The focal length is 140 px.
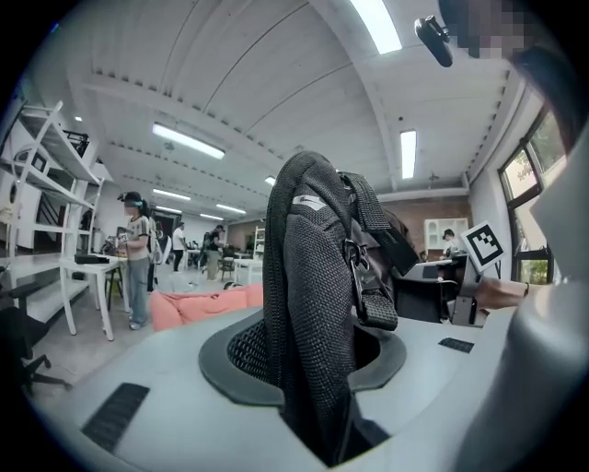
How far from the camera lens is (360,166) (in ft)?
8.705

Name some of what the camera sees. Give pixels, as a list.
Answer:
- black mesh shoulder strap (308, 342)

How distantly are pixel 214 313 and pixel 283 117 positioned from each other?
2.378m

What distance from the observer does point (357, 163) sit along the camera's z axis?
2582 mm

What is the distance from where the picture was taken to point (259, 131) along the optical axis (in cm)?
193.4

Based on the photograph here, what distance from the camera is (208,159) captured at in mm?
2606

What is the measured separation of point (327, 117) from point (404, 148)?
1190 mm

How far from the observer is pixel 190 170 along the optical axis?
296.6 centimetres

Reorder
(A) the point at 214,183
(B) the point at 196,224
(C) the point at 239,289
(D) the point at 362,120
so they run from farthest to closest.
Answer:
(B) the point at 196,224 → (A) the point at 214,183 → (D) the point at 362,120 → (C) the point at 239,289

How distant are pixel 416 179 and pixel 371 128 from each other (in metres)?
2.089

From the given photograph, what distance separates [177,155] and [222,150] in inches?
63.21

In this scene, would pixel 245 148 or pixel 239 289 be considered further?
pixel 245 148

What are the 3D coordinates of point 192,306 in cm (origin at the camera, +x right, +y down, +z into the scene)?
(-49.2, 33.3, 51.8)

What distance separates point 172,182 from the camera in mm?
3552

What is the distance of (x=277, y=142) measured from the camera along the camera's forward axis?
2204mm

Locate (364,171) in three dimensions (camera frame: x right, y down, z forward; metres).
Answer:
(1.509, -1.454, 2.792)

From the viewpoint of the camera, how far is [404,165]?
1.844 m

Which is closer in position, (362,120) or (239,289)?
(239,289)
